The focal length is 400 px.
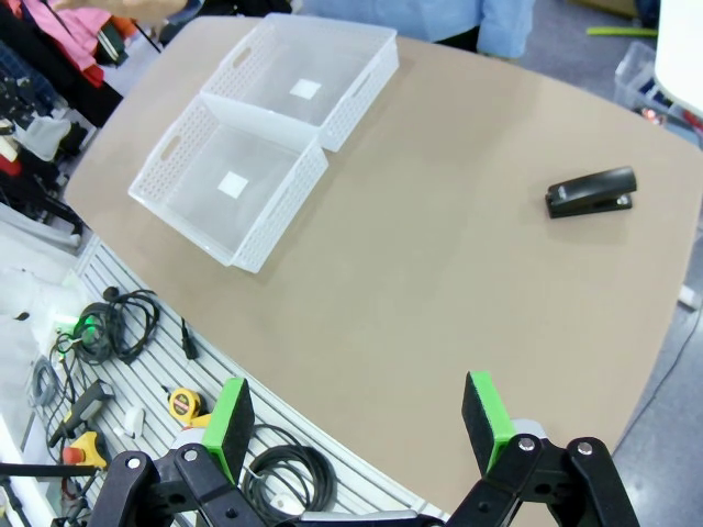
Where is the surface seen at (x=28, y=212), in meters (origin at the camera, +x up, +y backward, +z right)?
(0.409, -2.102, -2.256)

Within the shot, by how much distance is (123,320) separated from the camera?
2.592 ft

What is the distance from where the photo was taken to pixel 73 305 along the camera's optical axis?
0.793 meters

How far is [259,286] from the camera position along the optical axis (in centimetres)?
54.9

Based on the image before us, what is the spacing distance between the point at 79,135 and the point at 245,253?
10.053 ft

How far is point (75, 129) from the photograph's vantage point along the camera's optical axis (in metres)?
2.477

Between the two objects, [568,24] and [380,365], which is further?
[568,24]

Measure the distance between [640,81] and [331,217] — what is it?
1.696 metres

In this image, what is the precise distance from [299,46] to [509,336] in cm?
63.1

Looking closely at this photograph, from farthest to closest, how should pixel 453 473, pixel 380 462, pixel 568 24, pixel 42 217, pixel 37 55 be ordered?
pixel 42 217 → pixel 568 24 → pixel 37 55 → pixel 380 462 → pixel 453 473

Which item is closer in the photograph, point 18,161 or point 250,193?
point 250,193

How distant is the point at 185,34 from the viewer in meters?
0.864

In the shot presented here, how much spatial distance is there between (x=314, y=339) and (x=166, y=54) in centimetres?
86.7

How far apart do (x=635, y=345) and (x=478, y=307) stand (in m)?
0.200

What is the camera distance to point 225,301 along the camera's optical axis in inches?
22.00

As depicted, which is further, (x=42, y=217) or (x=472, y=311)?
(x=42, y=217)

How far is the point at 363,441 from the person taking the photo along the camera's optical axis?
1.451ft

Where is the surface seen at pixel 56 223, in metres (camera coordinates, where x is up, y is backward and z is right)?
(0.330, -2.216, -2.044)

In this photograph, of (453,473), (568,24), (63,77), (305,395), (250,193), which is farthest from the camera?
(568,24)

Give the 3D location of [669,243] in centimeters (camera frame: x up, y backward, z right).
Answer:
(3.5, -39.2, 40.1)

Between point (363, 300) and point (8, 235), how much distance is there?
1.894 meters

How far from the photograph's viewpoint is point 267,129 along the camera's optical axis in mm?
588

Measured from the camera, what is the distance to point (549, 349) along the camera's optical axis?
1.342 feet
